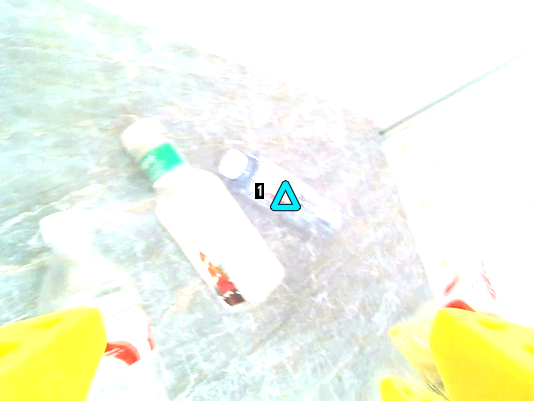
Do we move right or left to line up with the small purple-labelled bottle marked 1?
It's right for the small purple-labelled bottle marked 1.
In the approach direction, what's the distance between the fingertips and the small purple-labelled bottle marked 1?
Estimated 293 mm.
